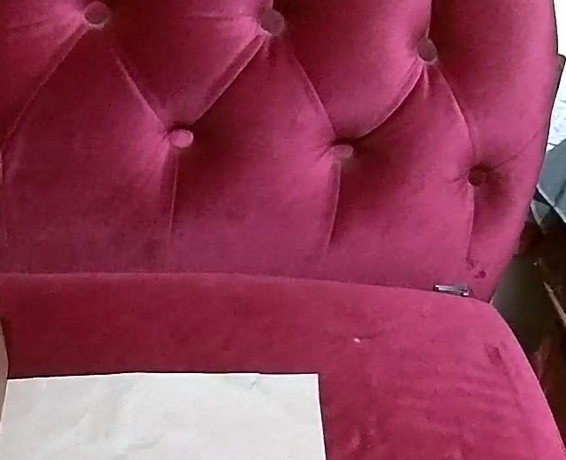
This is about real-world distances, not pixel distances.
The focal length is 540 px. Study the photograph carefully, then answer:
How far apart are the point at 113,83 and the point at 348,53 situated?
0.238 m

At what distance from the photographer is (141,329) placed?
499 mm

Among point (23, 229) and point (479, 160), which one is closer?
point (23, 229)

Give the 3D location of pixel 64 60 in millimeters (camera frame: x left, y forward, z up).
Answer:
(198, 490, 179)

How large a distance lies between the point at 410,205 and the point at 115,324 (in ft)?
1.165

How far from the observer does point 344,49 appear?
545 mm

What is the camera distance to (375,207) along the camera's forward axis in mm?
614

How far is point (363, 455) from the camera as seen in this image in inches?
17.07

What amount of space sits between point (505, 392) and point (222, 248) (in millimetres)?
348

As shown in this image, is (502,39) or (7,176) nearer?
(7,176)

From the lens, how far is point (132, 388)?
43.1 cm

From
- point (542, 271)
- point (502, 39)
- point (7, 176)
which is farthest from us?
point (542, 271)

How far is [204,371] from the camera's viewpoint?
47.0 centimetres

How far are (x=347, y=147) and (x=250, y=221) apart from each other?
0.136 meters

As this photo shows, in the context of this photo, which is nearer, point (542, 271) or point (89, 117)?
point (89, 117)

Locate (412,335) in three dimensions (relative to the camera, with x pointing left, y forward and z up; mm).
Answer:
(-144, 574, -105)

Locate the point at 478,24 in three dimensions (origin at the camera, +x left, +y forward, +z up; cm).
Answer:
(-23.1, 55.7, 24.3)

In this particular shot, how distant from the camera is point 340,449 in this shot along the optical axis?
432 millimetres

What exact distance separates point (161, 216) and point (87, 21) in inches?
8.77

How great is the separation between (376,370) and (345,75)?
0.297m

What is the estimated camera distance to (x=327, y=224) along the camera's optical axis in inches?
24.01

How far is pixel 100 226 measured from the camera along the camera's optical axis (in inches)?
21.75

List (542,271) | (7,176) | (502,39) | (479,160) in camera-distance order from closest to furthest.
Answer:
(7,176) < (502,39) < (479,160) < (542,271)
